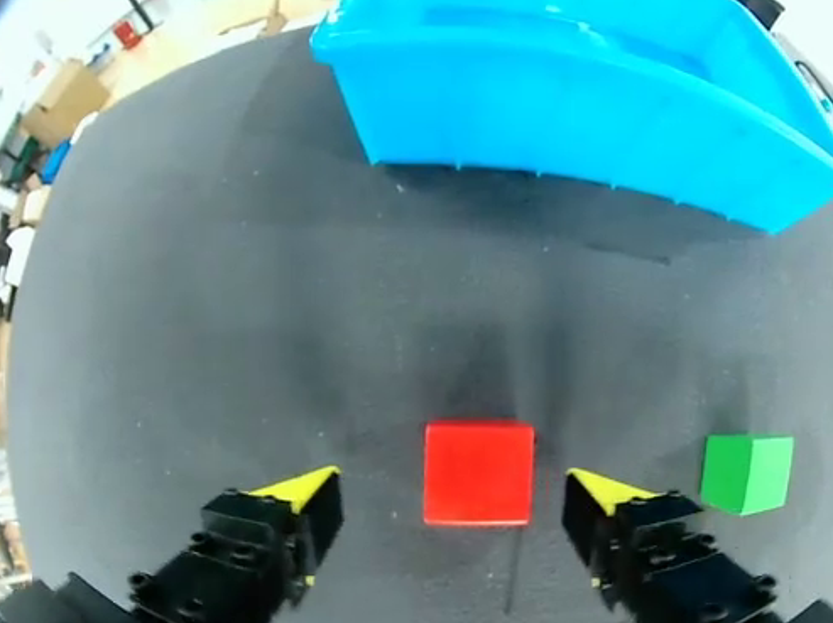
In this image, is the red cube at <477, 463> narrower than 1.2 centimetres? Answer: Nope.
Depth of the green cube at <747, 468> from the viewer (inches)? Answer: ~3.6 inches.
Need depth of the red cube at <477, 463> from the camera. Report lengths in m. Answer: ~0.093 metres.
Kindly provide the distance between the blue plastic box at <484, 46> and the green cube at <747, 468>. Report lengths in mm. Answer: ~163 millimetres.
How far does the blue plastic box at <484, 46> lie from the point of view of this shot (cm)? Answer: ~7.4 centimetres.
